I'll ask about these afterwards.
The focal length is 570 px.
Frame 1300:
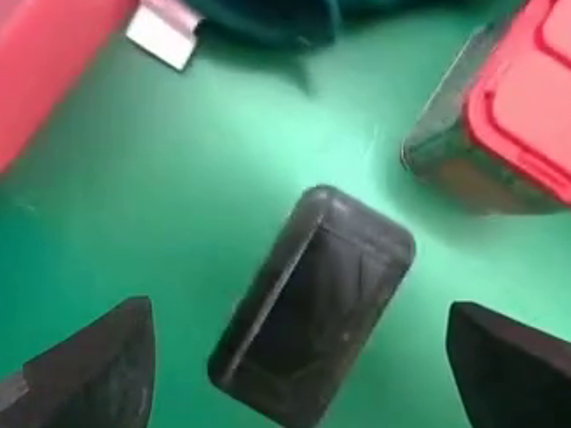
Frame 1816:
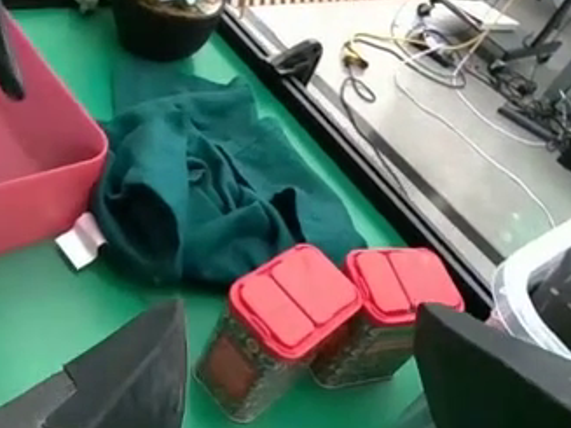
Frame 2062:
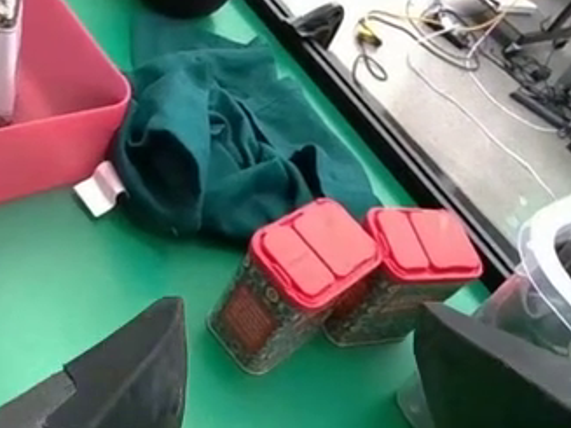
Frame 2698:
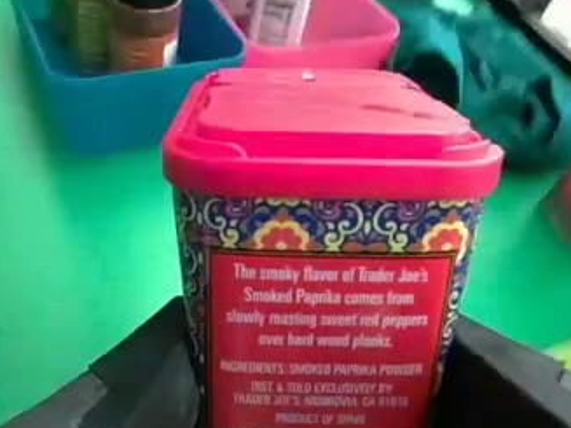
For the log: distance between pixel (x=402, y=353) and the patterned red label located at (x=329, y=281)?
Approximately 0.6 inches

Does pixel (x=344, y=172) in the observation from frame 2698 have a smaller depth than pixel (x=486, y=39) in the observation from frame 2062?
Yes

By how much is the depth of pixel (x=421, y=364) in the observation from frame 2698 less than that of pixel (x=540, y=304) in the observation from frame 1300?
5.6 inches

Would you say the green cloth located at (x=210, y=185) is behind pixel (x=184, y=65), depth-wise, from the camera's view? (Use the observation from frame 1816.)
No

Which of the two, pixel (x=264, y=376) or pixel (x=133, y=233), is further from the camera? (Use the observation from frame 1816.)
Pixel (x=133, y=233)

